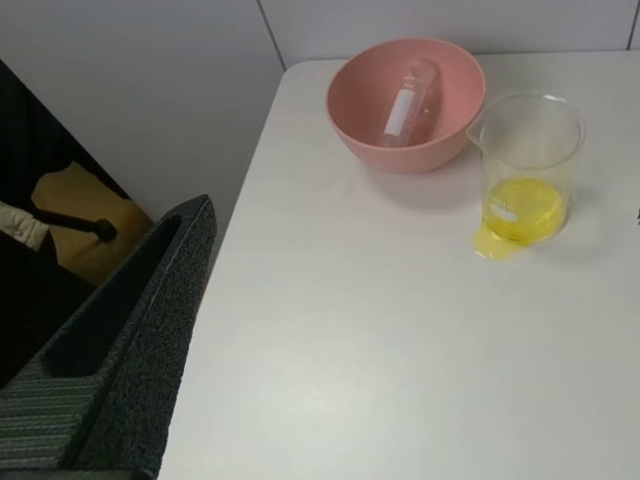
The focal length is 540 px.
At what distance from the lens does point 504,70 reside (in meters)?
0.569

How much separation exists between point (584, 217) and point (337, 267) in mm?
227

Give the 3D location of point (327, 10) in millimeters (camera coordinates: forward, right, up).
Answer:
(588, 10, 254)

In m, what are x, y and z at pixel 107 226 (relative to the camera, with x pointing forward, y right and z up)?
(1.563, -0.580, 0.038)

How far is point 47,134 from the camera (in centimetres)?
102.6

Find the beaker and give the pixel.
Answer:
(526, 170)

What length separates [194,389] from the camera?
0.471 metres

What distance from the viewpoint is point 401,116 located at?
1.692 feet

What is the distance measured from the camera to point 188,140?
860mm

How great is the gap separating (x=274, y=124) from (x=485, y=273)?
300 millimetres

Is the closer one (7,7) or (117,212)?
(7,7)

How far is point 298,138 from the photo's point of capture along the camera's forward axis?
0.594 m

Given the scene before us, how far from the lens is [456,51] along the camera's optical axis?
498 millimetres

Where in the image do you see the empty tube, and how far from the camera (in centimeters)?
[410,102], 52.1 centimeters

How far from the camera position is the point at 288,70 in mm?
681

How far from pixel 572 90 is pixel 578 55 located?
0.187 ft

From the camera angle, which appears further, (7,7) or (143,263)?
(7,7)

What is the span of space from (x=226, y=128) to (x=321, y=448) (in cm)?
53.3

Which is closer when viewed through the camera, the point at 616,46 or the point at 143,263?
the point at 143,263
